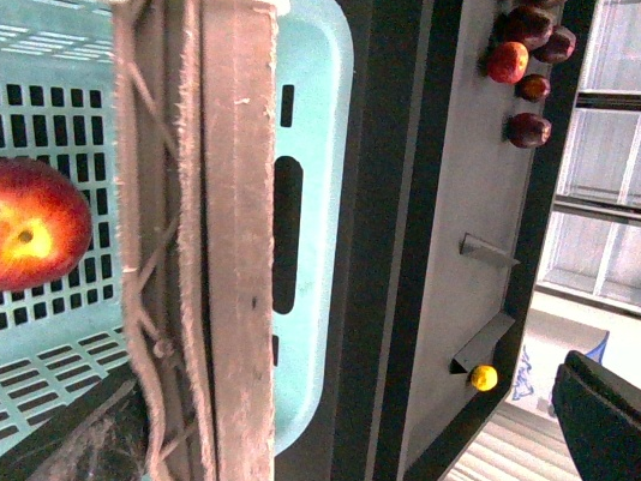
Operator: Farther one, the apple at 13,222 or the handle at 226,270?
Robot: It would be the apple.
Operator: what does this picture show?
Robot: A tilted close-up from a gripper camera of a pale teal basket holding a red and yellow fruit, with a brown band across it and a dark area with a grey panel alongside.
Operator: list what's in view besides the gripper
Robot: A pale teal basket with a red and yellow fruit in it, a brown band across it, a grey panel, small dark red round items, a small yellow round item and a white ridged object.
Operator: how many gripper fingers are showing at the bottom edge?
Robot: Two
